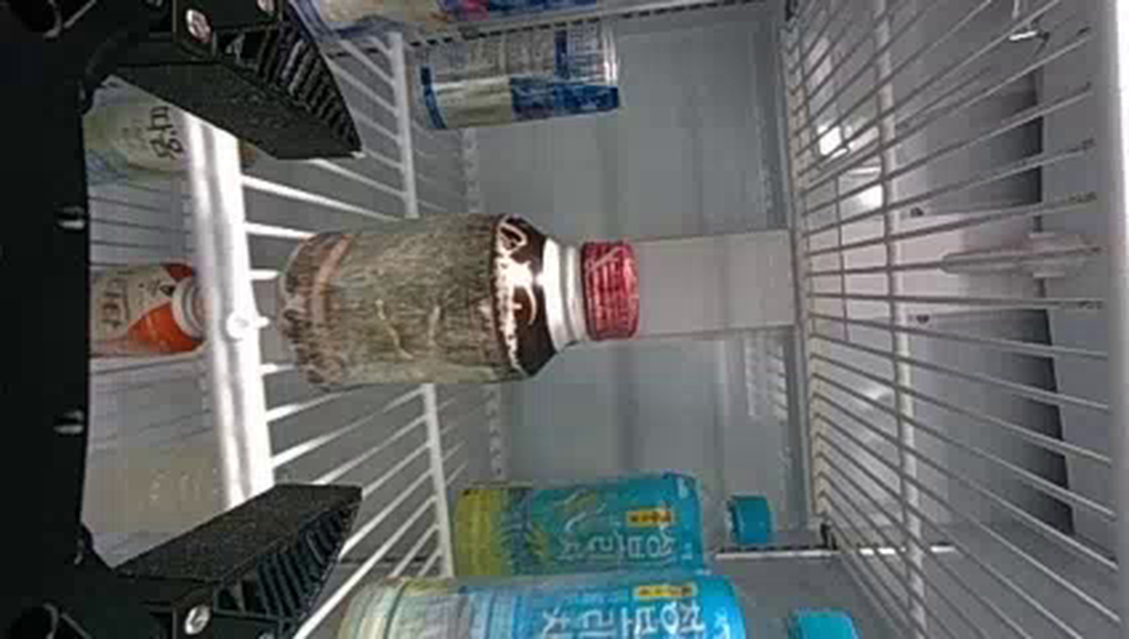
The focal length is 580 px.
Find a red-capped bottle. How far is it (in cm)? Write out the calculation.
Position in the image: (446, 299)
Edge pixels: (280, 306), (636, 292)
Span in pixels = sqrt((636 - 280)^2 + (306 - 292)^2) = 356 px
Actual span ≈ 12.9 cm
Distance from the camera = focal length * actual span / span in pixels = 580 * 12.9 / 356 = 21.0 cm
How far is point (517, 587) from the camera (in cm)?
24.2
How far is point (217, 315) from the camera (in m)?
0.190
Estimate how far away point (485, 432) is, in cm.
51.9
